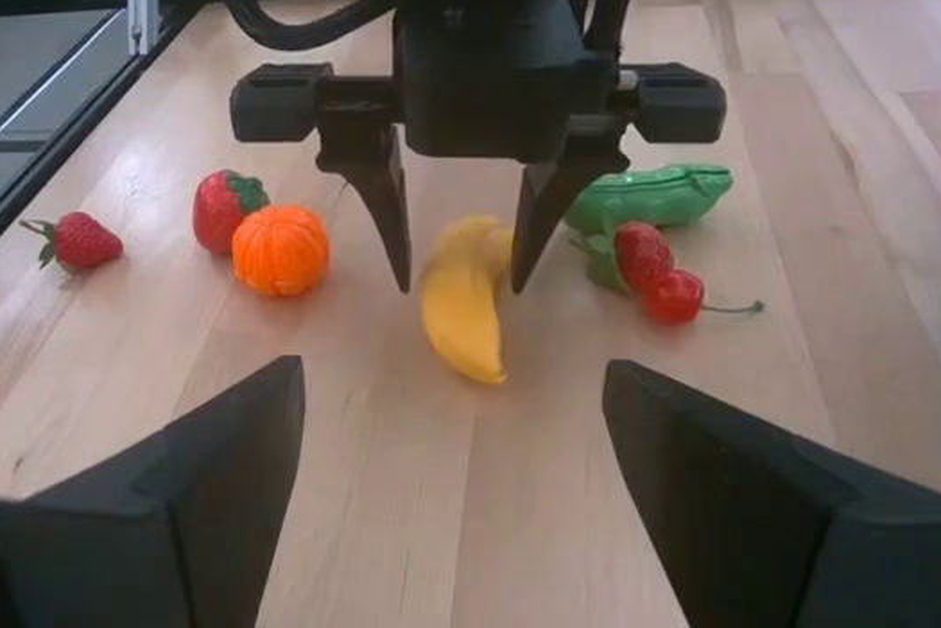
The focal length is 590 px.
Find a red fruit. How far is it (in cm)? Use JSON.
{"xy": [85, 244], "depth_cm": 34.4}
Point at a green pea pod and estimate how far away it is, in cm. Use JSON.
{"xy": [667, 196], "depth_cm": 29.8}
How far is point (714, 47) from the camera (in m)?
0.431
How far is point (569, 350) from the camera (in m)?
0.274
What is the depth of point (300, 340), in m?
0.300
